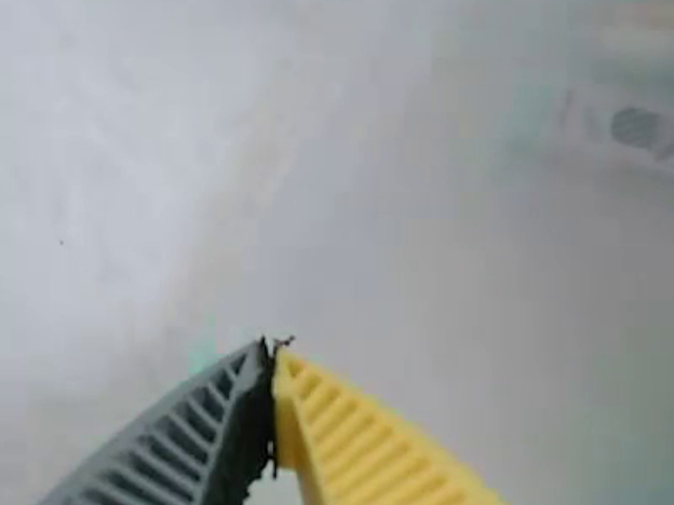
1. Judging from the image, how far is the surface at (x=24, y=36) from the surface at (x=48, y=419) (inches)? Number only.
5.0
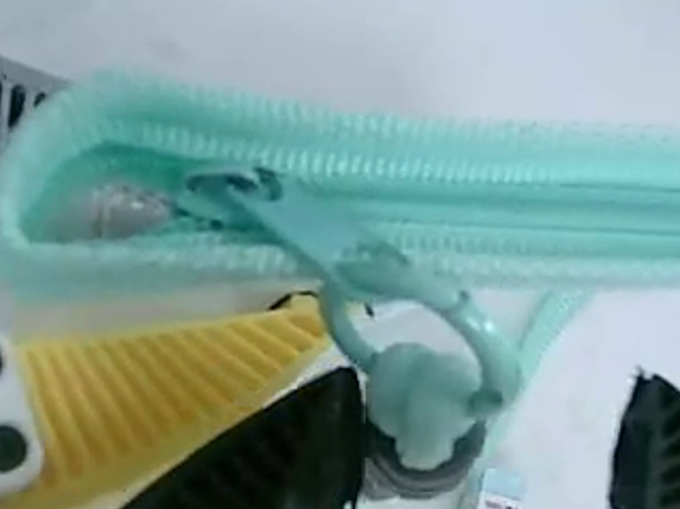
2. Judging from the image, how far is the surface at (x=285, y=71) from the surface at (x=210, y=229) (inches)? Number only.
10.7
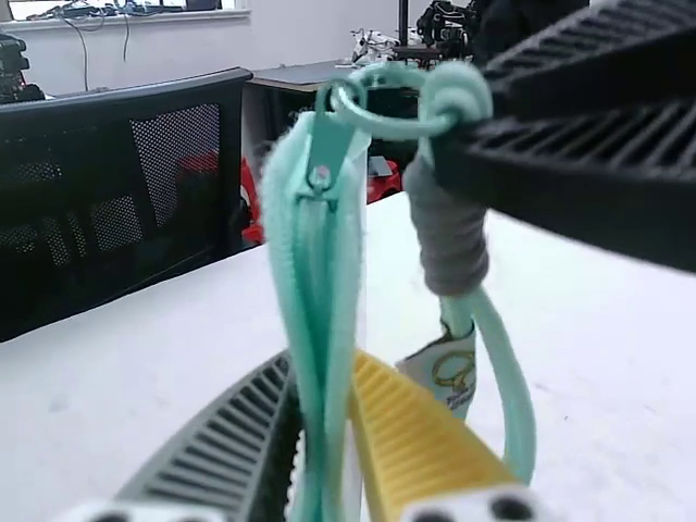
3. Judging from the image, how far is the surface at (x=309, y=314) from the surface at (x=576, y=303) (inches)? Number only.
16.5
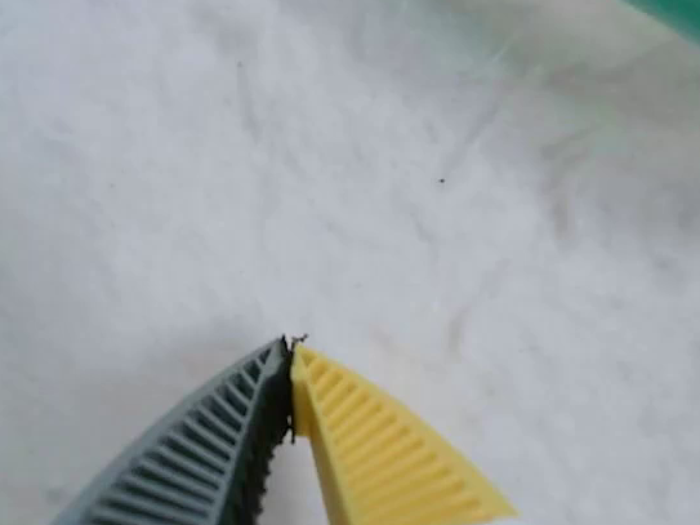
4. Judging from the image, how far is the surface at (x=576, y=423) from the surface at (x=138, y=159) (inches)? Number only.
5.2
